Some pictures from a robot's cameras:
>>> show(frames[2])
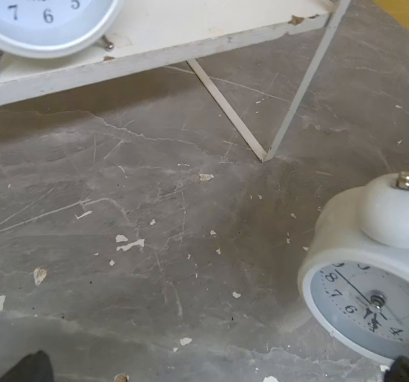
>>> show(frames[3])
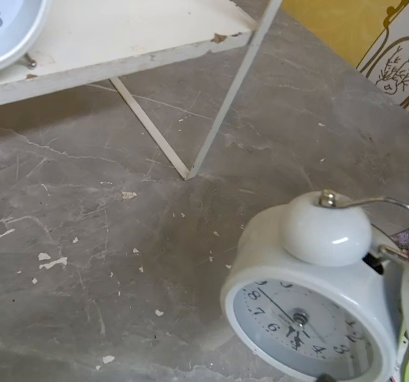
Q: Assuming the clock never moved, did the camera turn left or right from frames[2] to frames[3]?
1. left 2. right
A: 2.
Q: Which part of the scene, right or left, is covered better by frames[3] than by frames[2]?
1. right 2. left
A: 1.
